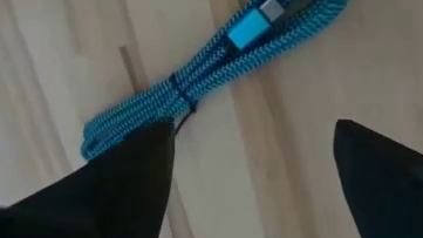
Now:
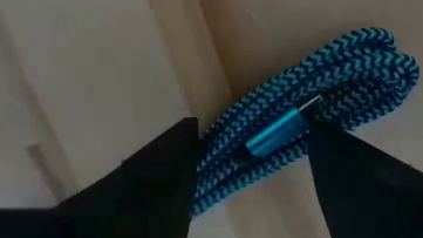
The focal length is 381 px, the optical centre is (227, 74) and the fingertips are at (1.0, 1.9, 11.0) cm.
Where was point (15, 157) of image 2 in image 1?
[111, 54]
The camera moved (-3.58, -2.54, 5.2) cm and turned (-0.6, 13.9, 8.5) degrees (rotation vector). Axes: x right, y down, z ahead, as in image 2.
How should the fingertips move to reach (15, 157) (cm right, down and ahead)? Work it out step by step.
Match in image 1: (111, 54)
Lens distortion: small
With the camera's turn undone = (111, 54) rotated by (0.6, -13.9, -8.5) degrees = (-2, 74)
Shift in y = 74 − 157 = -83 px
Pixels from centre = 74 − 74 = 0 px
Depth = (focal length × move down − pixels from centre × move ahead) / shift = (381 × (-2.54) − 0 × 5.2) / (-83) = (-967.74 − 0) / (-83) = -967.74 / (-83) = 11.7 cm
Right of the camera = (x − centre x) × depth / focal length = (15 − 227) × 11.7 / 381 = -6.5 cm
Down from the camera = (y − centre y) × depth / focal length = (157 − 74) × 11.7 / 381 = 2.5 cm
Offset = (right, down, depth) − fingertips = (-6.5, 2.5, 11.7) − (1.0, 1.9, 11.0) = (-7.5, 0.6, 0.7) cm
Is that point where the fingertips would close? no
